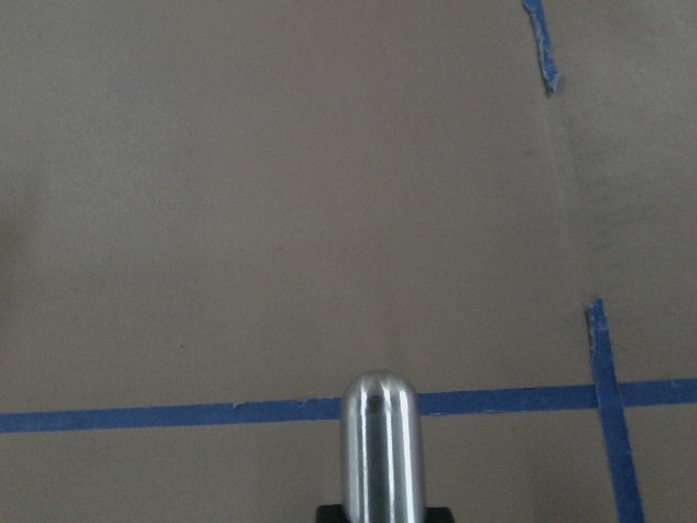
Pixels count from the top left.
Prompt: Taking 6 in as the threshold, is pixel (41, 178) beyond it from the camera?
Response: yes

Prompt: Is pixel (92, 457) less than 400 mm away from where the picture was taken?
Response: yes

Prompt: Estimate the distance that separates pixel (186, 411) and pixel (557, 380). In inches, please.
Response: about 6.9 in

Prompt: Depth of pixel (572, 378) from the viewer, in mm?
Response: about 219 mm

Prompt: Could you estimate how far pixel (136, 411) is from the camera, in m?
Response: about 0.255 m

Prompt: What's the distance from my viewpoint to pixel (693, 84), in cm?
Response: about 24.2 cm

